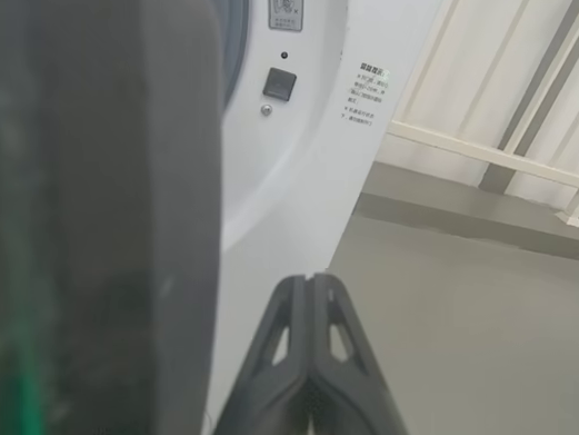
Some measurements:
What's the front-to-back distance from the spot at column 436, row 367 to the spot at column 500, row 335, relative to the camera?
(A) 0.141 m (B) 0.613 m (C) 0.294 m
(A) 0.141 m
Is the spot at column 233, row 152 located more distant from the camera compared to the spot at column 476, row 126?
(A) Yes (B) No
(B) No
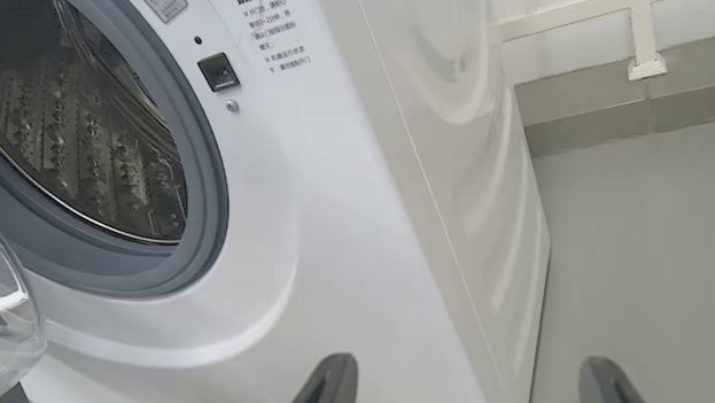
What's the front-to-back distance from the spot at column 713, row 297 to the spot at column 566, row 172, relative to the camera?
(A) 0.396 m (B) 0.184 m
(A) 0.396 m
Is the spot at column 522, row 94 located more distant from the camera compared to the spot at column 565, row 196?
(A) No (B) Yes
(B) Yes
